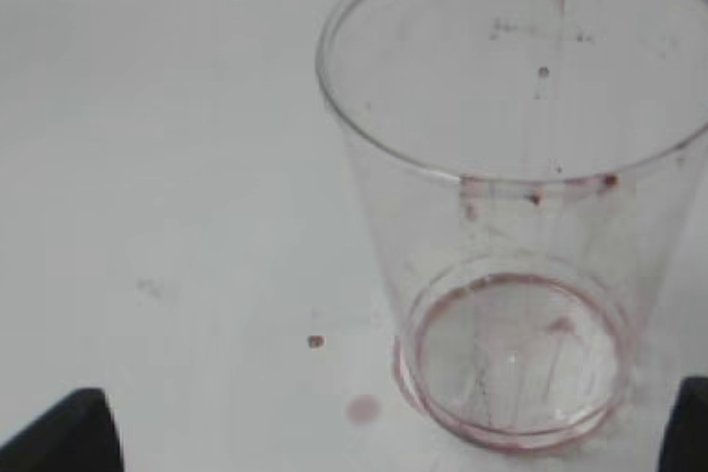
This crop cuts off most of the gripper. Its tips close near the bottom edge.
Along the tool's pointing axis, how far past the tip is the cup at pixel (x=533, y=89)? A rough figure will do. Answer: 10 centimetres
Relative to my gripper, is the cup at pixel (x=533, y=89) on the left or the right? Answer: right
